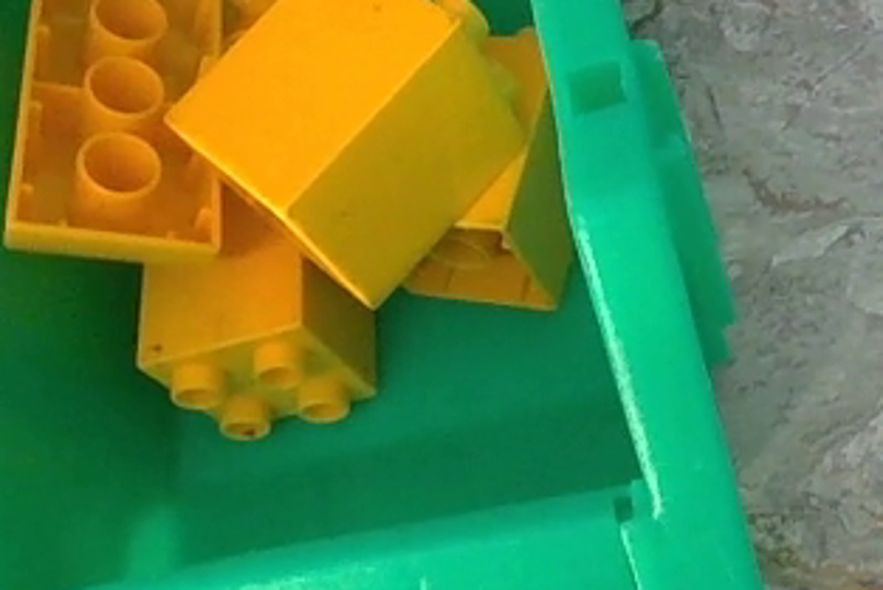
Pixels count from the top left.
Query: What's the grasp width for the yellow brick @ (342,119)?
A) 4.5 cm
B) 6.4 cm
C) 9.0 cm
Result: A
